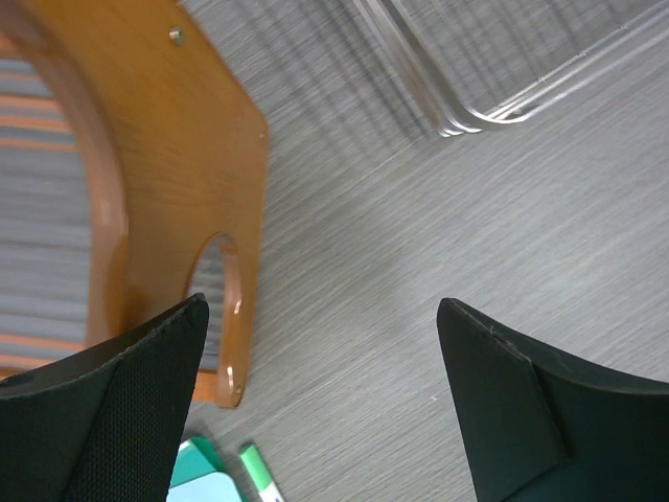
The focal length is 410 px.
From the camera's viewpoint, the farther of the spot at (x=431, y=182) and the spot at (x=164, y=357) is the spot at (x=431, y=182).
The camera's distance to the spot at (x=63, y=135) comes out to 276 mm.
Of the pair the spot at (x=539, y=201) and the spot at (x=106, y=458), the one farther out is the spot at (x=539, y=201).
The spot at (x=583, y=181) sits 277 mm from the camera.
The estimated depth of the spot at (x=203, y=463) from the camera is 279 mm.
